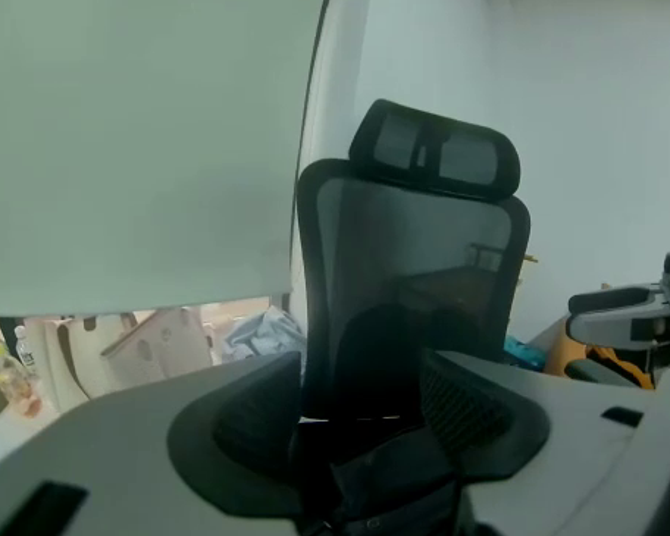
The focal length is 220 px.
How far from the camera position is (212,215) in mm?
582

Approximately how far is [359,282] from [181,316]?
55.4cm

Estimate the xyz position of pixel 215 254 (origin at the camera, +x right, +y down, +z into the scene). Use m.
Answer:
(-0.343, -0.033, 0.608)

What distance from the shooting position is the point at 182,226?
0.55m

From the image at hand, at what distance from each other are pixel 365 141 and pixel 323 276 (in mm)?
273

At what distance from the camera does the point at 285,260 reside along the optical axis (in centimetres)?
73.7

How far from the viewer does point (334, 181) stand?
0.43m

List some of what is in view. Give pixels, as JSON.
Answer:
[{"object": "dark bag", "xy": [384, 519]}]

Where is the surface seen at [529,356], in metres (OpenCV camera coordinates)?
(1.065, 0.527, 0.935)

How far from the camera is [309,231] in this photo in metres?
0.42

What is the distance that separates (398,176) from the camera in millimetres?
426

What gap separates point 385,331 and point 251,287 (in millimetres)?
441

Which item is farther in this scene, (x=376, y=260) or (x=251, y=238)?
(x=251, y=238)

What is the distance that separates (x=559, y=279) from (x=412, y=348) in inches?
44.78

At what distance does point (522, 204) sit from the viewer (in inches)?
17.00

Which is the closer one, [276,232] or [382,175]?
[382,175]

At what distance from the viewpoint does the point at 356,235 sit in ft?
1.44

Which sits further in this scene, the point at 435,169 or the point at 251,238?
the point at 251,238
